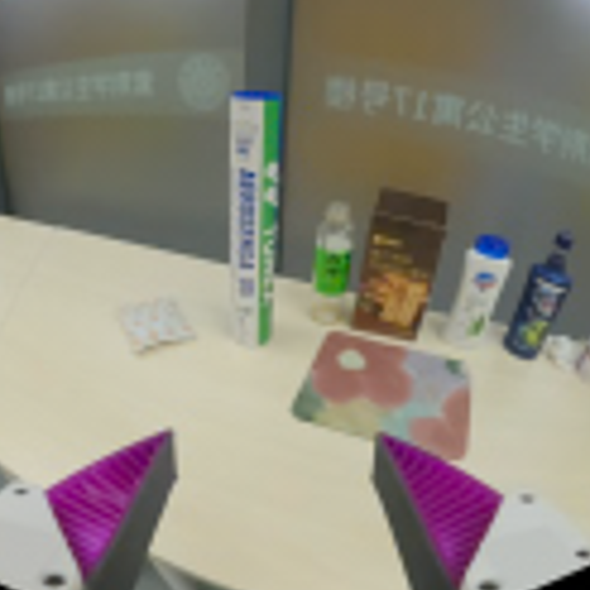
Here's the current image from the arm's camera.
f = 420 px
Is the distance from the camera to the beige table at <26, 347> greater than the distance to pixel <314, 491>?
Yes
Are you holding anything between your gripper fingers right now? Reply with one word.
No
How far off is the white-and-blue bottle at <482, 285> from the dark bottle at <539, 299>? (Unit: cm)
11.2 centimetres
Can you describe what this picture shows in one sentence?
A gripper with two magenta-and-grey fingers faces a pale table holding a tall green-and-white tube, several bottles, a brown box and a floral mat.
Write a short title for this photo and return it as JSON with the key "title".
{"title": "Household Items Lined Up on a Pale Table"}
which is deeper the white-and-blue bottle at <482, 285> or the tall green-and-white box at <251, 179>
The white-and-blue bottle
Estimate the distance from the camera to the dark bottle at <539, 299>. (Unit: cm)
61.8 centimetres
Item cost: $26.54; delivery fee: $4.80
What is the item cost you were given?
It is $26.54.
